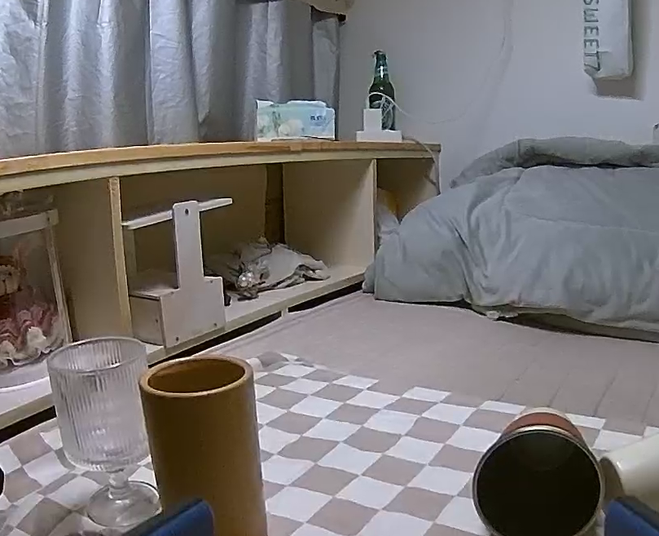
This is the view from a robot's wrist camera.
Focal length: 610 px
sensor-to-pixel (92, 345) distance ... 43.0 centimetres
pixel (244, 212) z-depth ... 139.5 centimetres
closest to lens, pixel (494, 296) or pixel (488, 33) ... pixel (494, 296)
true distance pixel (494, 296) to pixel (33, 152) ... 90.3 centimetres
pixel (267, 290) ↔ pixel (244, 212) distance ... 27.9 centimetres
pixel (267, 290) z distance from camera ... 119.0 centimetres
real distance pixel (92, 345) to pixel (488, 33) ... 139.3 centimetres
